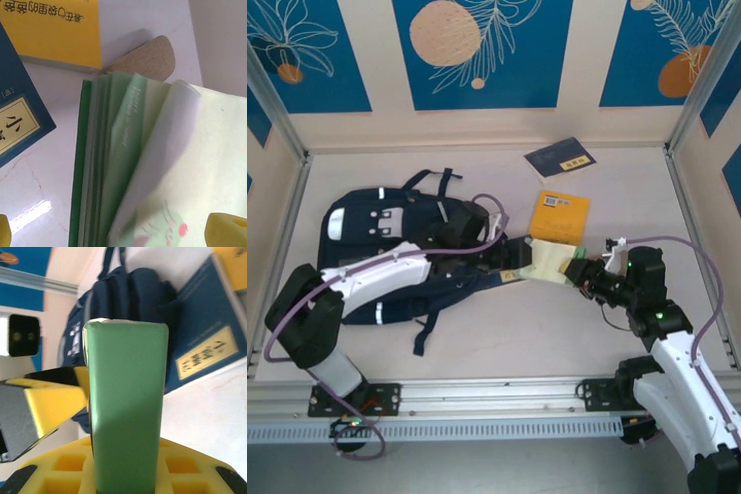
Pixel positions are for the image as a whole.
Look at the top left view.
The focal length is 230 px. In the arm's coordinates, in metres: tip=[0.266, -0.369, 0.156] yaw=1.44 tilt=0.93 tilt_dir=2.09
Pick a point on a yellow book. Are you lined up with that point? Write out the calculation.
Yellow book: at (56, 29)
Going straight down, the gripper lands at: (107, 225)
Error right in the image ≈ 0.056 m (measured parallel to the ground, though from here the point appears left of the landing spot)
Error up in the image ≈ 0.152 m
Image right, in the arm's axes = (cos(yaw), sin(yaw)) = (cos(1.44), sin(1.44)) = (0.130, 0.991)
Image up, in the arm's axes = (-sin(yaw), cos(yaw)) = (-0.991, 0.130)
Move = error right × image right + error up × image up = 0.056 × (0.130, 0.991) + 0.152 × (-0.991, 0.130) = (-0.143, 0.075) m
Goal = tip + move = (0.266, -0.369) + (-0.143, 0.075) = (0.123, -0.294) m
Distance to move = √((-0.143)² + 0.075²) = 0.161 m
Lined up (within 0.02 m)? 0.161 ≥ 0.02, so no
